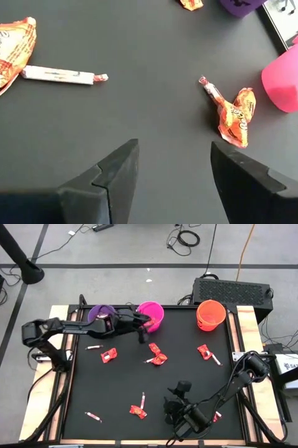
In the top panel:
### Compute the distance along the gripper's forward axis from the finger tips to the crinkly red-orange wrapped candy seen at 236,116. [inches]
6 inches.

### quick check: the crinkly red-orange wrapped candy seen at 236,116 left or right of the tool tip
I'm going with right.

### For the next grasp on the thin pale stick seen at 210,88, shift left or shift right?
The answer is right.

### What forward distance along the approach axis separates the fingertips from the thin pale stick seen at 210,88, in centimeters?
Still 20 centimeters.

